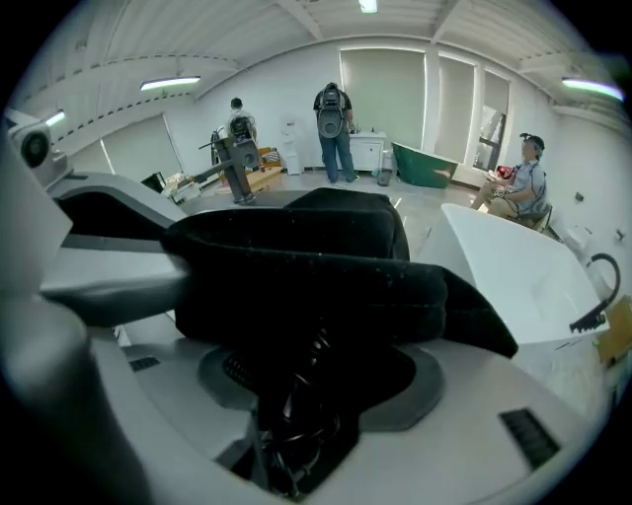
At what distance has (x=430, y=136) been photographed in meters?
2.02

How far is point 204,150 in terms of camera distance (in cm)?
321.1

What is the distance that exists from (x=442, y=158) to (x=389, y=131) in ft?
3.71

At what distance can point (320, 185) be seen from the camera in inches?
96.81

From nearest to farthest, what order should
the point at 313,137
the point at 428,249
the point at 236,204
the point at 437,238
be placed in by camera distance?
the point at 236,204 → the point at 437,238 → the point at 428,249 → the point at 313,137

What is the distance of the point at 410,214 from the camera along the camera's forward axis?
5.321 feet

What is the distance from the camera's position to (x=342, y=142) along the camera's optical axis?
194.5cm

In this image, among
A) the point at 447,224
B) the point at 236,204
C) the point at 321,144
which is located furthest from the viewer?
the point at 321,144

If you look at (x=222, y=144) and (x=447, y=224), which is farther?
(x=447, y=224)

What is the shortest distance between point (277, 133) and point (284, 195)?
11.610ft

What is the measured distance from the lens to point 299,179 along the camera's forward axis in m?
2.86

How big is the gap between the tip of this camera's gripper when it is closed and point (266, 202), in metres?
0.35

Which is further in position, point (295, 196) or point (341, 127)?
point (341, 127)

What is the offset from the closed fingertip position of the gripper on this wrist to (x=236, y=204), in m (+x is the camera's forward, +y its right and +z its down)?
(0.297, -0.231, -0.184)

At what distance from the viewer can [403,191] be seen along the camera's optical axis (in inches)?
82.04

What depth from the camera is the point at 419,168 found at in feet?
6.69

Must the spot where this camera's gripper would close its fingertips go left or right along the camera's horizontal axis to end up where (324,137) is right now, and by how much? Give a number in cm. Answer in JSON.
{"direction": "right", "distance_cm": 12.8}

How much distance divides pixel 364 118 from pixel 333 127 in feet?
3.74

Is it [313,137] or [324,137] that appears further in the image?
[313,137]

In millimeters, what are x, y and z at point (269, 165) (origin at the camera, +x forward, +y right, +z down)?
(3024, -1067, -1888)

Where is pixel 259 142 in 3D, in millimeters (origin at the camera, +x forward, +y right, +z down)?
(3039, -1389, -2586)

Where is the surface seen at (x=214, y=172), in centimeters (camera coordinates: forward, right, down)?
(28.8, -23.9, -18.1)

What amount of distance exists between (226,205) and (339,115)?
221.0 centimetres

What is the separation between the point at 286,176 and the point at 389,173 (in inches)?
84.62

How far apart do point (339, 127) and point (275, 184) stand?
55.22 inches

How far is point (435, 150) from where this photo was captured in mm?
2159
